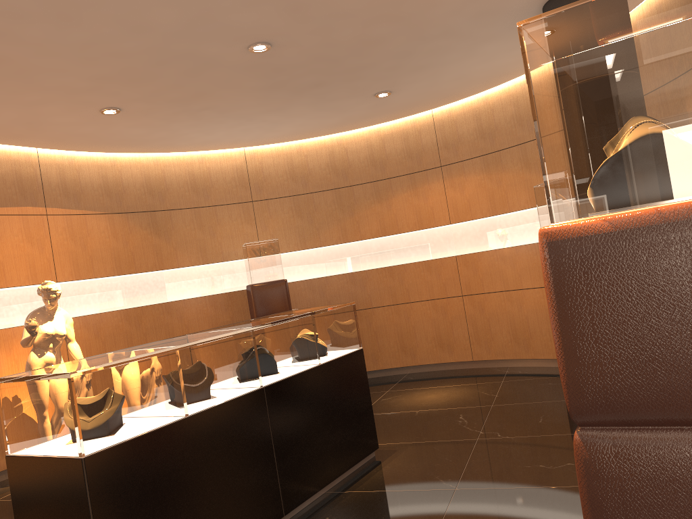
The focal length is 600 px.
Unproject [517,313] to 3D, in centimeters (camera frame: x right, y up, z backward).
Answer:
(204, -64, -715)

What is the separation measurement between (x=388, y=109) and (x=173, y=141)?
2.59 m

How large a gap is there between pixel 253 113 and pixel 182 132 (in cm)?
91

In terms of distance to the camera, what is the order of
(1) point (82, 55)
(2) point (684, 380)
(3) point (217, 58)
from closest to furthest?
(2) point (684, 380)
(1) point (82, 55)
(3) point (217, 58)

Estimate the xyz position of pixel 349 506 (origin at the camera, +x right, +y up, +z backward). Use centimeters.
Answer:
(2, -156, -379)

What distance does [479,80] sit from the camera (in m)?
6.57

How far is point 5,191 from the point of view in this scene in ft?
20.3

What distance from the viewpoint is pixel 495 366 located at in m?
7.46

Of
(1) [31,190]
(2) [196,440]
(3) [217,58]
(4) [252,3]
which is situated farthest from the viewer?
(1) [31,190]

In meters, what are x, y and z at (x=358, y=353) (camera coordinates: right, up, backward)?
(0.10, -0.73, -4.67)

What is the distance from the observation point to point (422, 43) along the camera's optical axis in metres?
5.18

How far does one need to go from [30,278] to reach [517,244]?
5394 millimetres

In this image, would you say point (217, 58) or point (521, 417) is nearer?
point (217, 58)

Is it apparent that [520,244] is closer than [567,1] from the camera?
No

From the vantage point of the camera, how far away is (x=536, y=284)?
692 centimetres

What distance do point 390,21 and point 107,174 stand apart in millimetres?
4184

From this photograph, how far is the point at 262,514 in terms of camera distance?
349 cm

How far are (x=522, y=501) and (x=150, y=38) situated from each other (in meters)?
3.88

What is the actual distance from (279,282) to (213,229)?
132cm

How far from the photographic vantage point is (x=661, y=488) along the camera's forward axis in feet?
4.35

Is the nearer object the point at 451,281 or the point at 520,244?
the point at 520,244

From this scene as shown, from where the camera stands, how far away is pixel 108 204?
713 cm

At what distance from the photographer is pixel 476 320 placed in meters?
7.50
